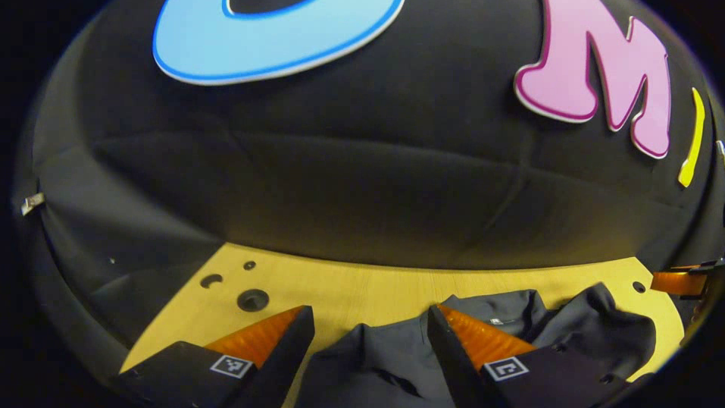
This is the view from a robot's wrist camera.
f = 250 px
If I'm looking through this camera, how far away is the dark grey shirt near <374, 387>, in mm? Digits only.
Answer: 200
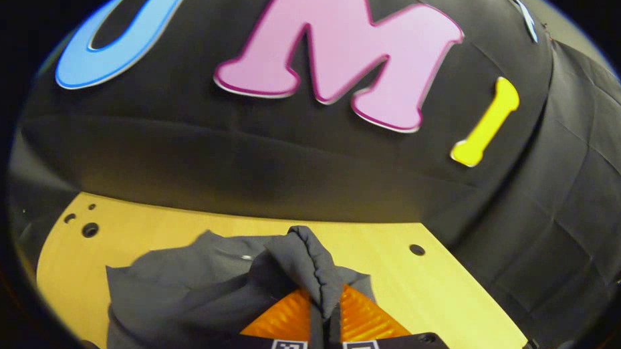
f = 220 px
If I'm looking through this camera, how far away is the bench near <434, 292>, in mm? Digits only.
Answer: 353
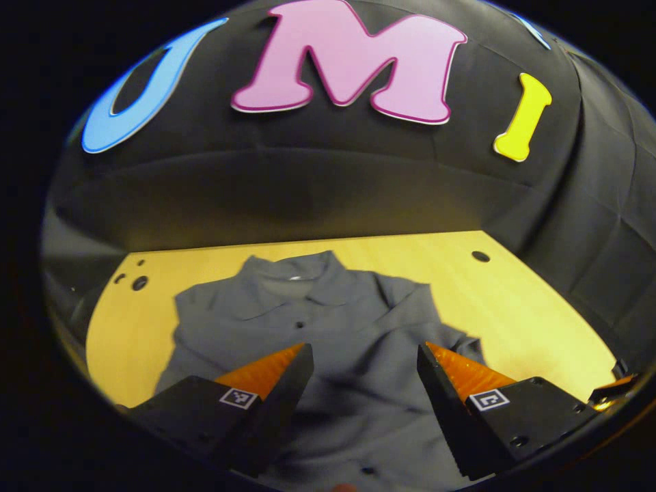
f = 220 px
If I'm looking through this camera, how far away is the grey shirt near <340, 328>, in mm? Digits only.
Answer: 293
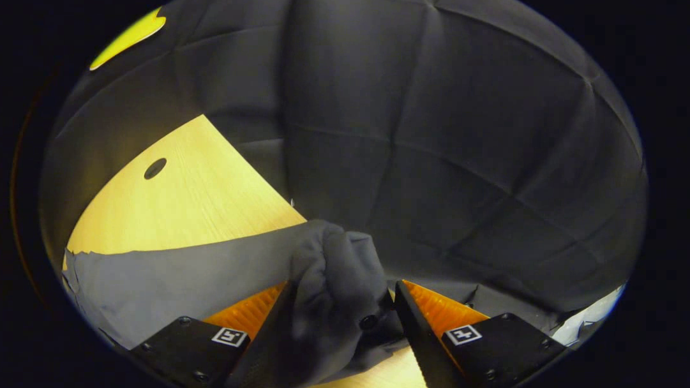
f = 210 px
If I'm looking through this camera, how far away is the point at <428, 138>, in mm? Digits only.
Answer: 354
